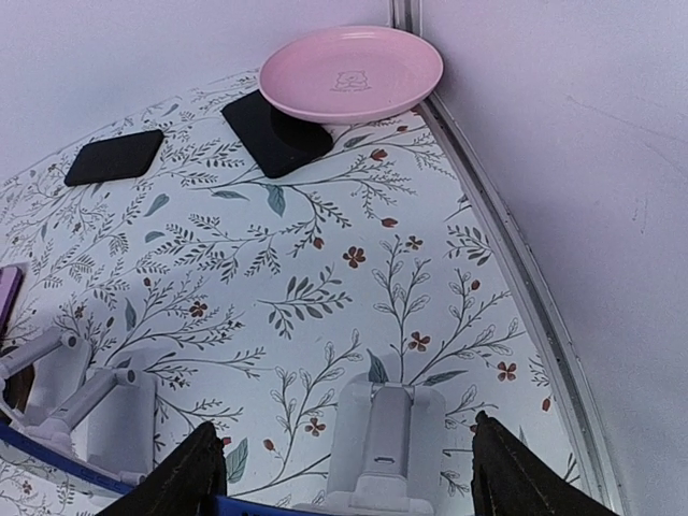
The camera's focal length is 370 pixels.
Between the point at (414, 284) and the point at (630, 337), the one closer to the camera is the point at (630, 337).
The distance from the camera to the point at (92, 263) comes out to 12 in.
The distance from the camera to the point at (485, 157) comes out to 13 in.
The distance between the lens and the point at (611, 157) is 7 in.
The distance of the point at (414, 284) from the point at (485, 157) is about 7 in.
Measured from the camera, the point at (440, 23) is 13 in away.
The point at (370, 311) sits 10 in from the camera.
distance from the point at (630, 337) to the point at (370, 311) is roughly 7 in
